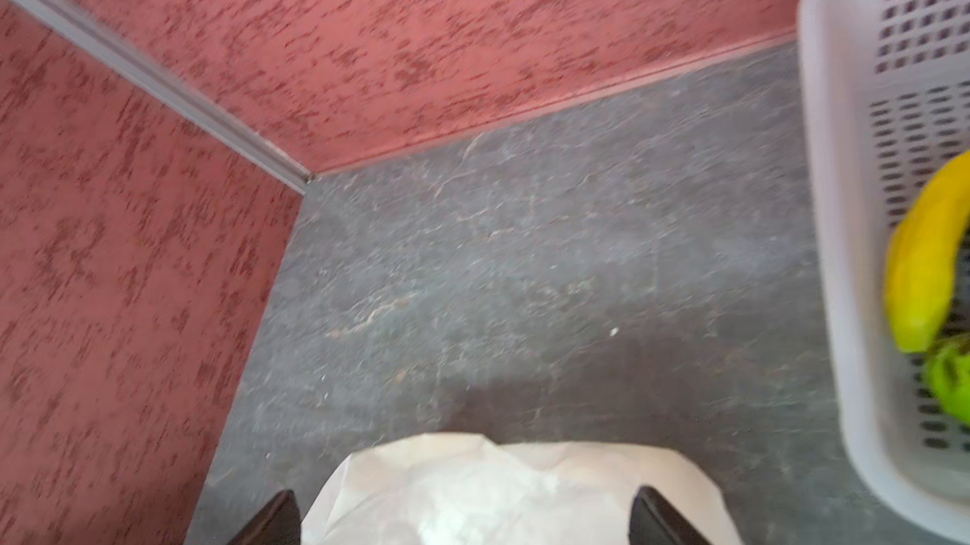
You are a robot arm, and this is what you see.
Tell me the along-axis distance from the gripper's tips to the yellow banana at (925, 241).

18.1 centimetres

